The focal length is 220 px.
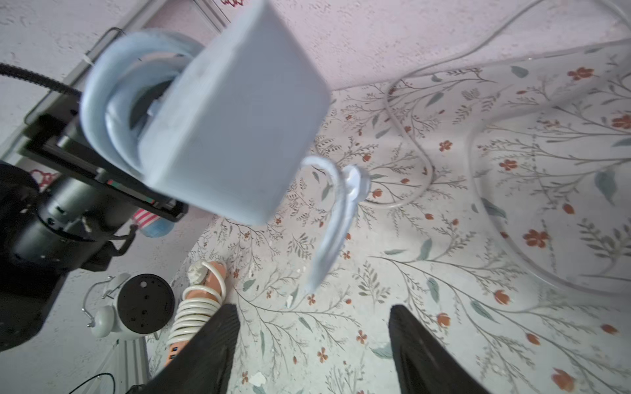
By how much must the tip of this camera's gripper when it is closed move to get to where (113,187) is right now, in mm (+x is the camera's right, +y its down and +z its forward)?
(-143, -54, 61)

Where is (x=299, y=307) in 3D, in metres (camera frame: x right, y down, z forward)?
(-0.019, 0.153, 0.316)

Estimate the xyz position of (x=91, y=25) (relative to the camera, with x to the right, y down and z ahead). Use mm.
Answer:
(-463, -326, 459)

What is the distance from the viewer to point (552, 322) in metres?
0.174

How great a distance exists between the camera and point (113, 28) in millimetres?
463

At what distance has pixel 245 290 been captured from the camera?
15.71 inches

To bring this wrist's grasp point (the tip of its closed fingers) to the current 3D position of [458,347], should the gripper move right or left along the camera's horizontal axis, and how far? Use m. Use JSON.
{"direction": "right", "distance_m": 0.131}

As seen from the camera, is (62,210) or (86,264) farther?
(86,264)

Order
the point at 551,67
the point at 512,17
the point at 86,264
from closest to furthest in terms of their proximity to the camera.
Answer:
the point at 86,264 → the point at 551,67 → the point at 512,17

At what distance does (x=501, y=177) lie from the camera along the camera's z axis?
24.6 centimetres

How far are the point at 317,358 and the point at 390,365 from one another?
9.0cm

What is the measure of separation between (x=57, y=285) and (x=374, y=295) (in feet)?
1.014

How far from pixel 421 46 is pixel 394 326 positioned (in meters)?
0.454

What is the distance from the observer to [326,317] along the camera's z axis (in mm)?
285

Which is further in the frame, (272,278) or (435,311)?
(272,278)

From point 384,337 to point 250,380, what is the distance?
0.203m

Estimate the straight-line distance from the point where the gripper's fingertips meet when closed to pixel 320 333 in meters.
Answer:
0.219

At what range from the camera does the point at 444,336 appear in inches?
8.22

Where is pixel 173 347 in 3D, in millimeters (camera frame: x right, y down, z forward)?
(-222, 229, 349)

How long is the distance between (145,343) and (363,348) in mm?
542

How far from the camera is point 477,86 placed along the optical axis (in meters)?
0.321

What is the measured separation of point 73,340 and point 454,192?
87.5 cm

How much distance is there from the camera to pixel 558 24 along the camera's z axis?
0.287 metres

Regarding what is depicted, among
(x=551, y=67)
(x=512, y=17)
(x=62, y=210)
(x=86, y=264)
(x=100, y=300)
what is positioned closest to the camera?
(x=62, y=210)

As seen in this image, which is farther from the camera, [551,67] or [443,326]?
[551,67]

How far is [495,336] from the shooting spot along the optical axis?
18.9 centimetres

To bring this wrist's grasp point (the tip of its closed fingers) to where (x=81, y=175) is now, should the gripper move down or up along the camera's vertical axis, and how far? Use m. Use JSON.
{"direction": "up", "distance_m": 0.061}
